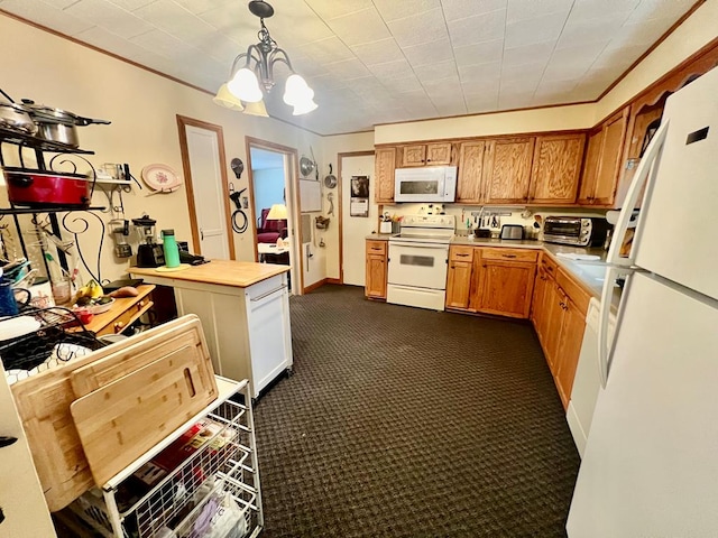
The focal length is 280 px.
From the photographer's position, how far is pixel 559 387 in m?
2.06

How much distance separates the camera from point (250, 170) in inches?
130

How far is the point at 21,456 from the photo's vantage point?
0.54 metres

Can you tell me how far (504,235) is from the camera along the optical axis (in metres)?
3.64

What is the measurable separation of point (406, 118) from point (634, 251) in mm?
3323

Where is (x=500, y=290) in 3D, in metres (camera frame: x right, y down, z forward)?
(1.69, 0.26, 3.38)

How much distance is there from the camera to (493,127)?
3.45m

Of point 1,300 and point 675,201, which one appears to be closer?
point 675,201

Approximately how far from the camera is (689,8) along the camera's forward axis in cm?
156

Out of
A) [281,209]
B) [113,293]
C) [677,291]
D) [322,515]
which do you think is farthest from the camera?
[281,209]

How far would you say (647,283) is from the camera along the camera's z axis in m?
0.83

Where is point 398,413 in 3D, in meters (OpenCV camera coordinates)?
(0.27, 0.99, 1.95)

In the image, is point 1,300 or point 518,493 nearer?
point 1,300

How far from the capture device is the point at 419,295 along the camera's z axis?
381cm

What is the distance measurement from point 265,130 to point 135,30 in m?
1.73

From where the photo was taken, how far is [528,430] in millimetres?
1791

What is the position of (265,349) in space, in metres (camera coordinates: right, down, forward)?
(-0.68, 0.58, 2.06)

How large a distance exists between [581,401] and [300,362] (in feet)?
6.64

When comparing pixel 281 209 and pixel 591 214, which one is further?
pixel 281 209

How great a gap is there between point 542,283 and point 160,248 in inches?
140

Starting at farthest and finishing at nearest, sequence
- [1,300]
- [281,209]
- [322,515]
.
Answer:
[281,209] → [322,515] → [1,300]

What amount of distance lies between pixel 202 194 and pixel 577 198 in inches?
159

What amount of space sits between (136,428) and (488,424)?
1897 millimetres
